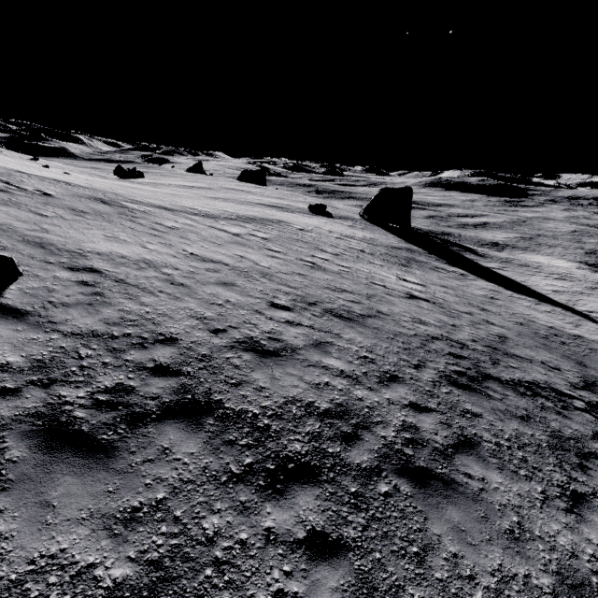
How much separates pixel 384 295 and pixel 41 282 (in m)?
12.5

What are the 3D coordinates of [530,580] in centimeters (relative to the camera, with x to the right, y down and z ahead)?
(341, 416, 441)

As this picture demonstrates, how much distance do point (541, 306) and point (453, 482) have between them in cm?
2208

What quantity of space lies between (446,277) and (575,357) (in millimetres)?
10429

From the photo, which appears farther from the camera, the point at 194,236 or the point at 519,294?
the point at 519,294

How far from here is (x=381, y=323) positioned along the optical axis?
11.2 metres

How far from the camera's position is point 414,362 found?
9.24 meters

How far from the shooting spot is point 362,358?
8609 millimetres

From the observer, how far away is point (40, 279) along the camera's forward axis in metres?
7.80

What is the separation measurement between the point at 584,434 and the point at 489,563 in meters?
6.45

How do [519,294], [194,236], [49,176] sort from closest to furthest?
[194,236]
[49,176]
[519,294]

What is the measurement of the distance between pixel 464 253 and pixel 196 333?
124 feet

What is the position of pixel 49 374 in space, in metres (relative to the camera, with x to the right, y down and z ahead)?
(-4.40, 1.33, 5.29)

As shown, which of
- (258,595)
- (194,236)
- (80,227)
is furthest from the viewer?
(194,236)

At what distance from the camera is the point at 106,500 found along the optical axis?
3.89m

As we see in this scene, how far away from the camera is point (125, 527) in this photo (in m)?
3.70

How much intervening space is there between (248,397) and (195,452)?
1.52 m

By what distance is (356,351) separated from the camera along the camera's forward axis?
348 inches

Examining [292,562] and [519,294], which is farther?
[519,294]

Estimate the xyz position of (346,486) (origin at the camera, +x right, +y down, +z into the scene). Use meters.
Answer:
(0.78, 3.11, 4.96)

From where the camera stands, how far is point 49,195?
14406 millimetres

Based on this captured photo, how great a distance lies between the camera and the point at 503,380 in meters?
9.77

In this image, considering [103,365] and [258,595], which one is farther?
[103,365]
